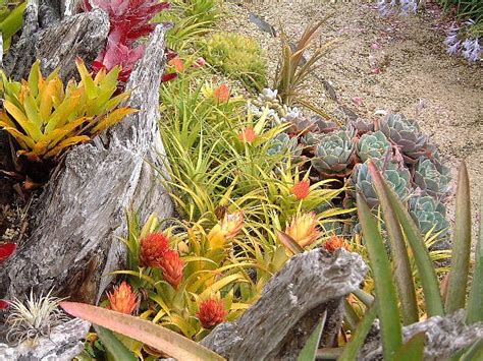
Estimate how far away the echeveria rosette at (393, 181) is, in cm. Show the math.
Edge pixels: (350, 185), (409, 185)
True span ≈ 29.1 cm
Span in the image = 409 - 350 = 59 px
Focal length ≈ 610 px
Depth = focal length · true span / span in the image = 610 · 29.1 / 59 = 300.9 cm
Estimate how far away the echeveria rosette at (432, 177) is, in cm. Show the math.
Edge pixels: (414, 166), (450, 185)
True span ≈ 22.5 cm
Span in the image = √((450 - 414)² + (185 - 166)²) = 41 px
Depth = focal length · true span / span in the image = 610 · 22.5 / 41 = 334.8 cm
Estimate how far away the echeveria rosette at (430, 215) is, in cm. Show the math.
Edge pixels: (408, 210), (446, 210)
True span ≈ 19.0 cm
Span in the image = 446 - 408 = 38 px
Depth = focal length · true span / span in the image = 610 · 19.0 / 38 = 305.0 cm
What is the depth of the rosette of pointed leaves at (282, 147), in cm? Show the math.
Edge pixels: (270, 144), (302, 150)
True span ≈ 17.4 cm
Span in the image = √((302 - 270)² + (150 - 144)²) = 33 px
Depth = focal length · true span / span in the image = 610 · 17.4 / 33 = 321.6 cm
